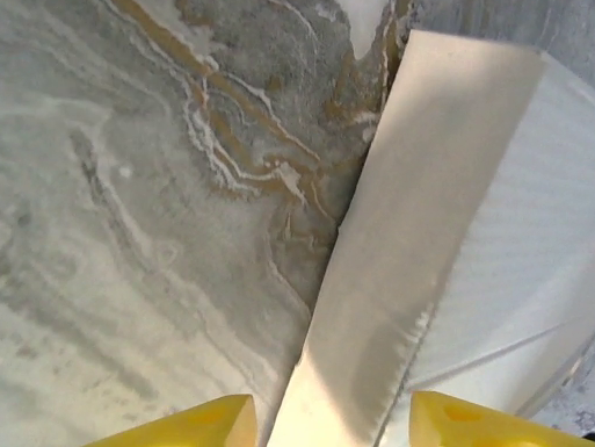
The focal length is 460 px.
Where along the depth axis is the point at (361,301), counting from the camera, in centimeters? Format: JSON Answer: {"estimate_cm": 10.2}
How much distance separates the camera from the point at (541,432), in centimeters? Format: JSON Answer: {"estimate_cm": 6.7}
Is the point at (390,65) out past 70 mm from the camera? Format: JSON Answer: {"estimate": true}
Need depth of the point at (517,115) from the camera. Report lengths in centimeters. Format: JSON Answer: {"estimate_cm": 8.8}
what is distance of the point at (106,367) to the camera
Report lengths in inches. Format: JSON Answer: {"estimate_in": 3.3}
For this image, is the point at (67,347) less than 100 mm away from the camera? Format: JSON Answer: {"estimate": true}
